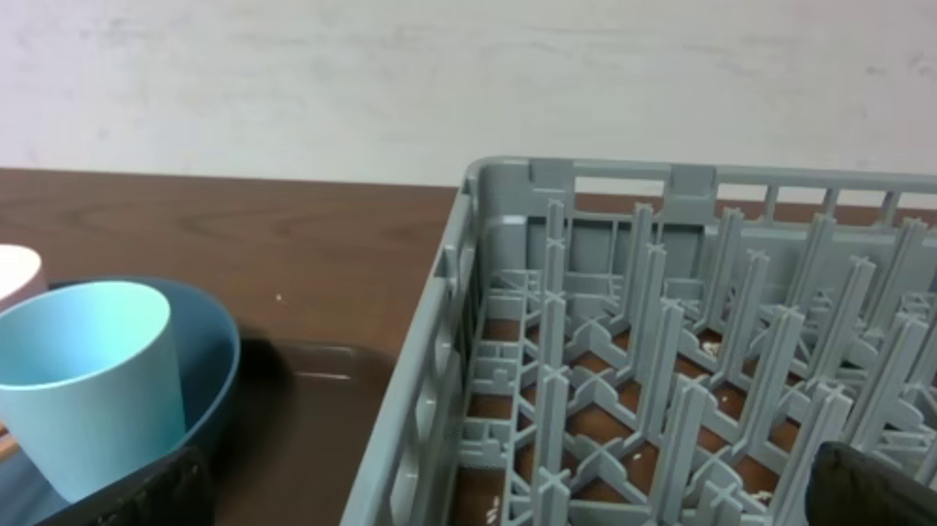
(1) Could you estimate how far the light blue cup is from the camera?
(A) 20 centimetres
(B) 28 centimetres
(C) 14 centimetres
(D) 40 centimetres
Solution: B
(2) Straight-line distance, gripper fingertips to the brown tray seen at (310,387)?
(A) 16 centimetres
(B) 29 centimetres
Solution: B
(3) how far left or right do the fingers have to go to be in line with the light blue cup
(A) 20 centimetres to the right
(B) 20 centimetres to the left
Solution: B
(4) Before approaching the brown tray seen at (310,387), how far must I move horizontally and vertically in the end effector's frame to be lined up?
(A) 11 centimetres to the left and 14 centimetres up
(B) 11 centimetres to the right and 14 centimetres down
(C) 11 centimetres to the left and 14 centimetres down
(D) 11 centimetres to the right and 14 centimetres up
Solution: C
